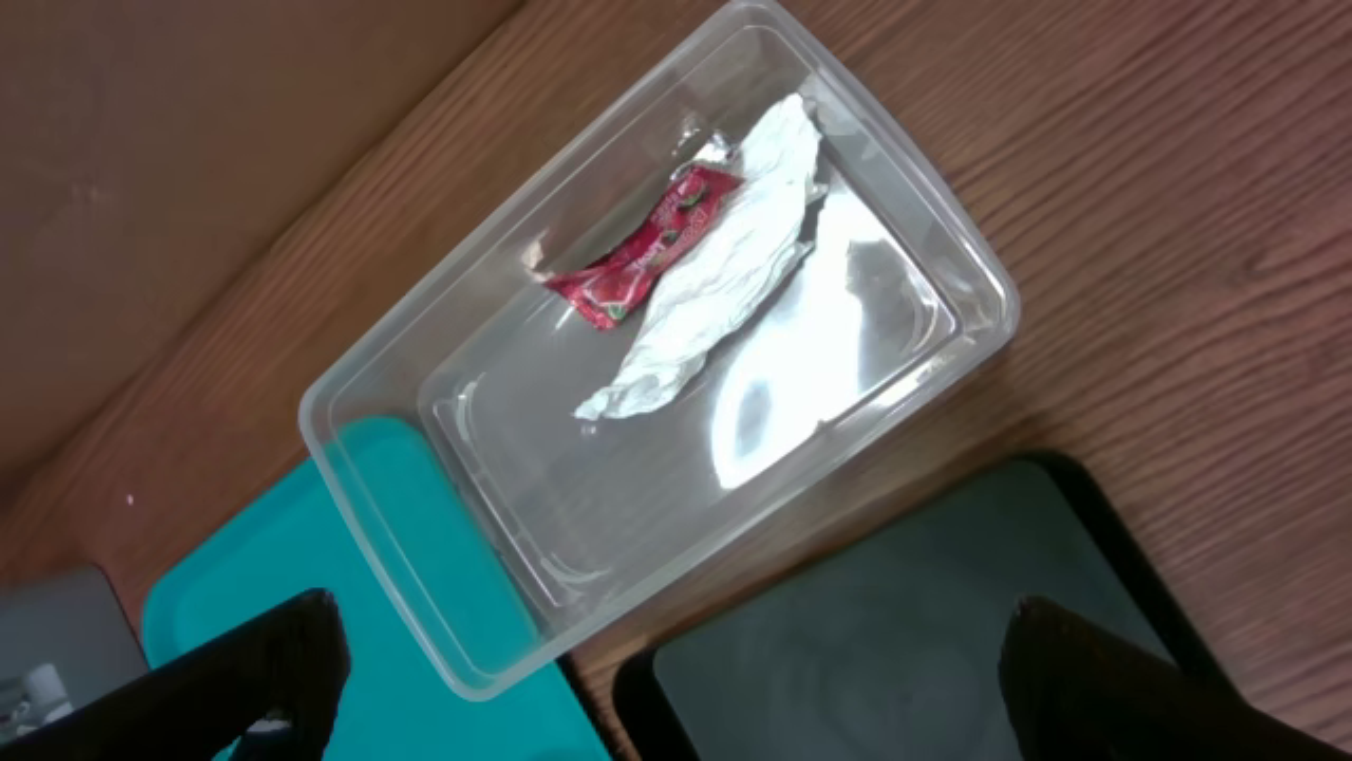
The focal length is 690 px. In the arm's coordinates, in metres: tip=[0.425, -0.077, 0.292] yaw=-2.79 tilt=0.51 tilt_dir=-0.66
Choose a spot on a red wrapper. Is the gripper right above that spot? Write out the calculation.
Red wrapper: pixel (603, 288)
Spot straight below the gripper: (822, 440)
Error right in the image ~ -0.120 m
Error up in the image ~ 0.083 m
Image right, in the arm's axes = (cos(yaw), sin(yaw)) = (cos(-2.79), sin(-2.79)) = (-0.939, -0.344)
Image up, in the arm's axes = (-sin(yaw), cos(yaw)) = (0.344, -0.939)
Move = error right * image right + error up * image up = -0.120 * (-0.939, -0.344) + 0.083 * (0.344, -0.939) = (0.141, -0.037) m
Target = tip + move = (0.425, -0.077) + (0.141, -0.037) = (0.566, -0.114) m
Length of the move = sqrt(0.141**2 + (-0.037)**2) = 0.146 m
Lined up (within 0.02 m)? 0.146 >= 0.02, so no
